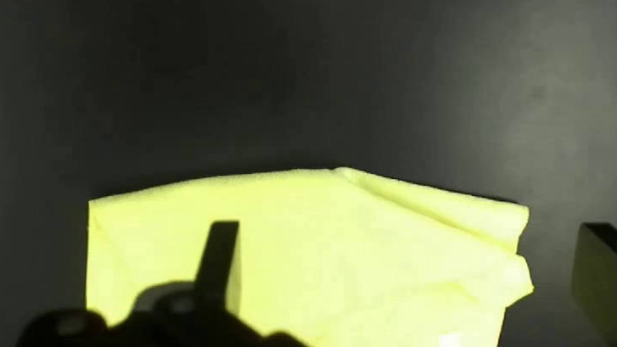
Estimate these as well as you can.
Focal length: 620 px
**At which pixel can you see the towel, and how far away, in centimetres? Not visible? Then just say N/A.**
(x=340, y=255), 53.4 cm

